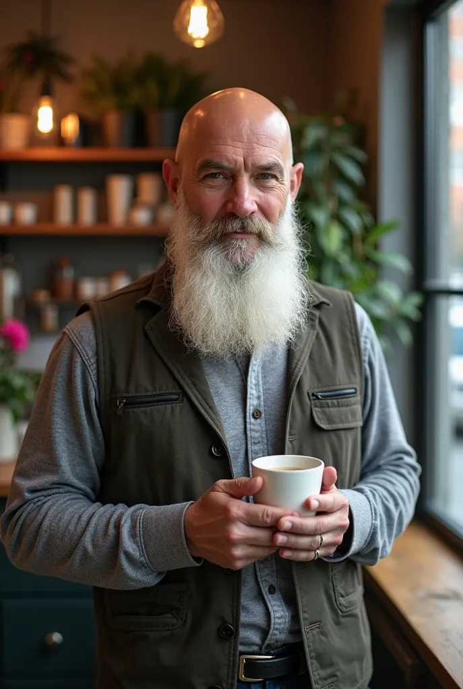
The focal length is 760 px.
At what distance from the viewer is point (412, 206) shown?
273cm

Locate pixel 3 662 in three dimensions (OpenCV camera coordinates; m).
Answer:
(-0.74, 1.03, 2.46)

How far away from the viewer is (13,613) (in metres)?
2.47

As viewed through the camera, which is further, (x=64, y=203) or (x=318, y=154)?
(x=64, y=203)

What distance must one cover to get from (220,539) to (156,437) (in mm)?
259

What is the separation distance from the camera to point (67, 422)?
53.7 inches

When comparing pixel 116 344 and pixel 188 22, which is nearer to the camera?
pixel 116 344

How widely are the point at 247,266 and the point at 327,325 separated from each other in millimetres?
226

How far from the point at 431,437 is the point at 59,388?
1.67 meters

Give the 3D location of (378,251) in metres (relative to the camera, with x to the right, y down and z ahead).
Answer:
(0.51, -0.32, 2.64)

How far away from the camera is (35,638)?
2.48 m

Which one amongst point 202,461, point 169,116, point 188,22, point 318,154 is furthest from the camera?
point 169,116

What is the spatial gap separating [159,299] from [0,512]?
1.39 meters

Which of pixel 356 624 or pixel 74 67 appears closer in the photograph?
pixel 356 624

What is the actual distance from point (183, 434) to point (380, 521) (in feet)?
1.35

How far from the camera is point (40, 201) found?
13.9 ft

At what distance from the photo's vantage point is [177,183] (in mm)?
1540

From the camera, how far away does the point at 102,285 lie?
4.13 m

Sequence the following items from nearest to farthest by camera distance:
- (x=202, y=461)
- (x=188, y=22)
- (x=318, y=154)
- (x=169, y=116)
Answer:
(x=202, y=461) < (x=188, y=22) < (x=318, y=154) < (x=169, y=116)

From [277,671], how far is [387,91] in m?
2.10

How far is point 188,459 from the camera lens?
4.45ft

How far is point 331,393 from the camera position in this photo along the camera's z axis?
149 cm

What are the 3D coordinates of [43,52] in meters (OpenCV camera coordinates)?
(-0.99, -1.54, 4.00)
